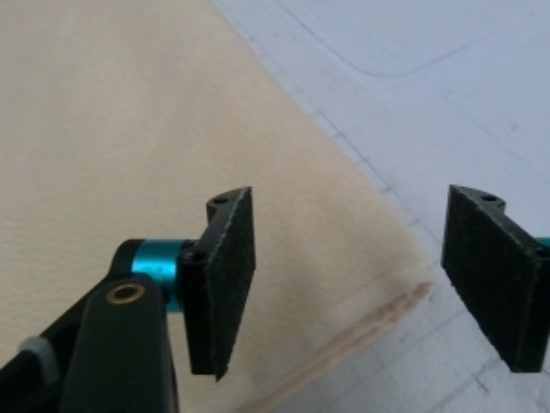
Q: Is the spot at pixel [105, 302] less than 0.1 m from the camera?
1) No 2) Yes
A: 2
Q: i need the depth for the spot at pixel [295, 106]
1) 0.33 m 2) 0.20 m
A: 2
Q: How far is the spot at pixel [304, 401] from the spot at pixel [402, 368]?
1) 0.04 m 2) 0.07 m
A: 1
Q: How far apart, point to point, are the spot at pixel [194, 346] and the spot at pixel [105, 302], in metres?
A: 0.02 m
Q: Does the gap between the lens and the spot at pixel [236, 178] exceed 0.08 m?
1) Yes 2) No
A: 1
